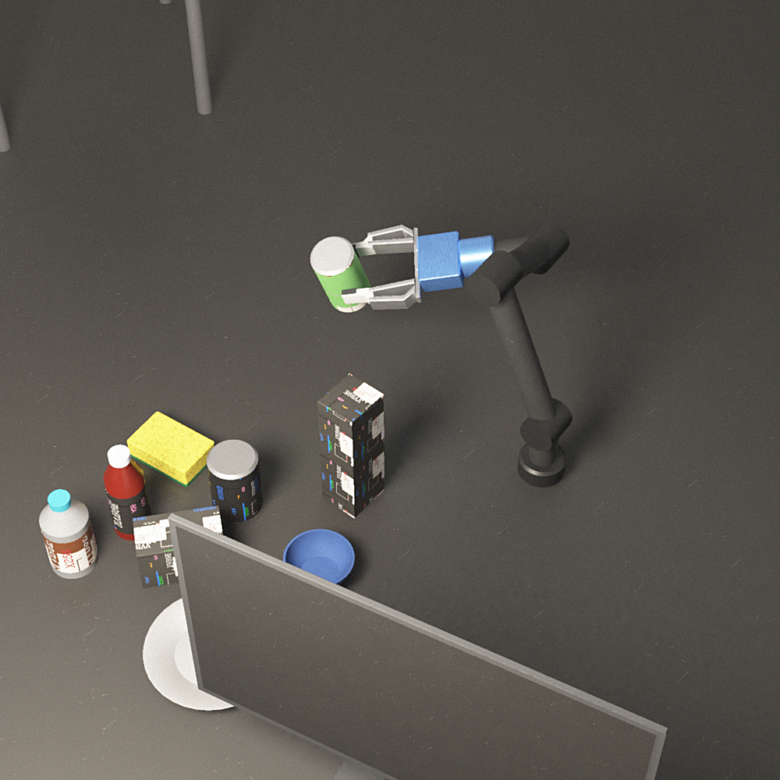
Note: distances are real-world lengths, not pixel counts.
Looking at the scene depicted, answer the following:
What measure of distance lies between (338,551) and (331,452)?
0.14 meters

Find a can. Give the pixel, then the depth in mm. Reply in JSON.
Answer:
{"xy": [235, 480], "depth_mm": 2169}

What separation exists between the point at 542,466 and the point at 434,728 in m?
0.66

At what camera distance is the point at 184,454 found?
228.7 centimetres

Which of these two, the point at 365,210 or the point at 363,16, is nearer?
the point at 365,210

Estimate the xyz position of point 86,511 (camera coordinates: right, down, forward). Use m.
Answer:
(-0.423, 0.169, 2.133)

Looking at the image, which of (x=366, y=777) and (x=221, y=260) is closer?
(x=366, y=777)

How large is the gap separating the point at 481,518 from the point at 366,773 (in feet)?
1.47

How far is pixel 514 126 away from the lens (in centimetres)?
286.7

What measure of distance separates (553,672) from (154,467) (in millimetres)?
677

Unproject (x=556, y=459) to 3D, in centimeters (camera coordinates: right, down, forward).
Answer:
(24.8, 10.4, 228.1)

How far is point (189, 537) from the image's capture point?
1656 millimetres

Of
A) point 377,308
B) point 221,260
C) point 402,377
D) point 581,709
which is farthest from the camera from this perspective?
point 221,260

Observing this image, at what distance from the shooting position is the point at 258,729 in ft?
6.62

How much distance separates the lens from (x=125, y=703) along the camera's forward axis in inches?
80.53

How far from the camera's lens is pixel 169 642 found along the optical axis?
210.0 cm

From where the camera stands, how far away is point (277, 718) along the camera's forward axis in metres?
1.86

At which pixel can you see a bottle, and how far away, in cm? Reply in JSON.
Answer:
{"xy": [69, 536], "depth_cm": 210.8}

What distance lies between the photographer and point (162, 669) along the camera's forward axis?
2.07 m
